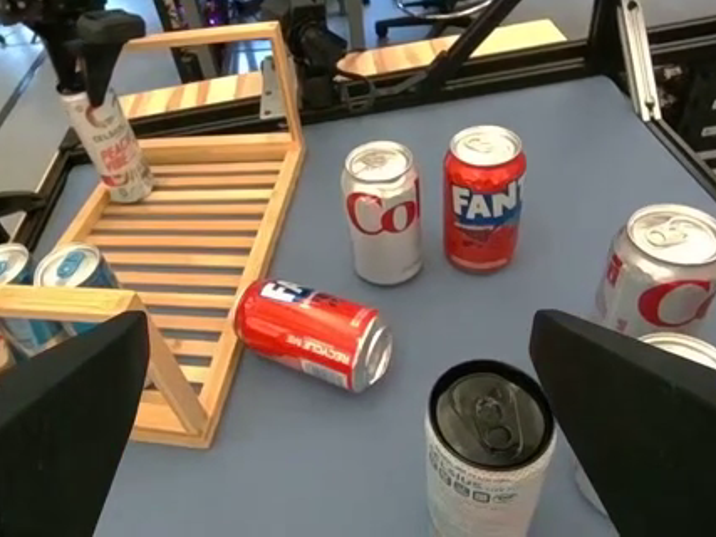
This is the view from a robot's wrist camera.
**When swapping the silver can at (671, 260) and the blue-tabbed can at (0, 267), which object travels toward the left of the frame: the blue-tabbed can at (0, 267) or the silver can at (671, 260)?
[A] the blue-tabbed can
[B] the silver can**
B

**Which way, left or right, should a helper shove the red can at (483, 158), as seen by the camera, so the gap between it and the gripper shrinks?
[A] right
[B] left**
B

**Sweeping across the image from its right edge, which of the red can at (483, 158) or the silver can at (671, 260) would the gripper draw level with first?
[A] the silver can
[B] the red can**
A

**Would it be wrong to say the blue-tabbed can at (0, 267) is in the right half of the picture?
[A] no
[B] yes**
B

